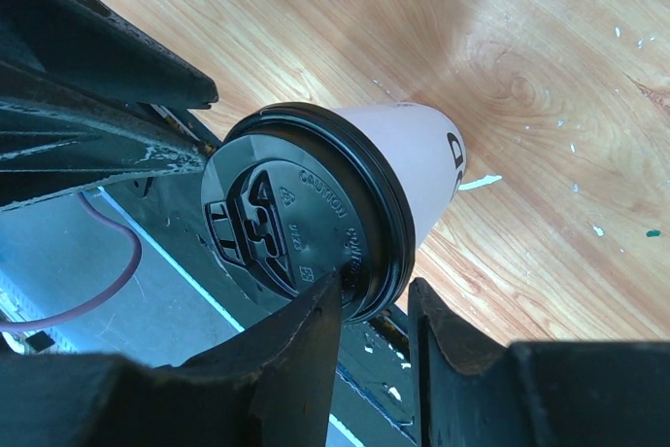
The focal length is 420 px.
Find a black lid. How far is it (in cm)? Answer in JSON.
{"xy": [307, 204], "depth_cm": 14.4}
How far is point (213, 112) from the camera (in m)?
0.313
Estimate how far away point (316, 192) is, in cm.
13.9
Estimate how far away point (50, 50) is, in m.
0.142
